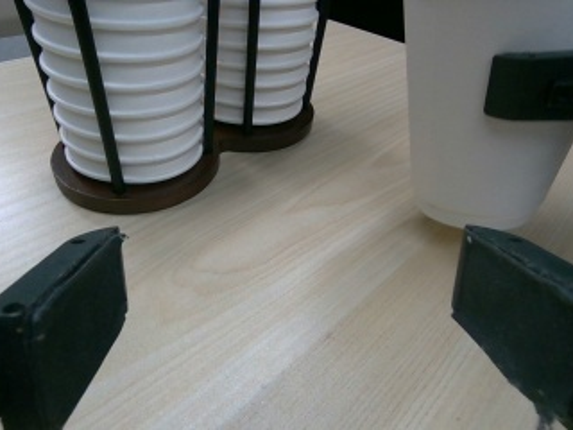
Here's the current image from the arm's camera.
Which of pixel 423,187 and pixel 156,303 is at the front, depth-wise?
pixel 156,303
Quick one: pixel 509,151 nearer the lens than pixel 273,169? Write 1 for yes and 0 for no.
1
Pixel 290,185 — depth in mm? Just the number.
254
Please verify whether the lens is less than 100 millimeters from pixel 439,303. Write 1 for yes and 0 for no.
0
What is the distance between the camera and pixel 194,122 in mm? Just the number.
220
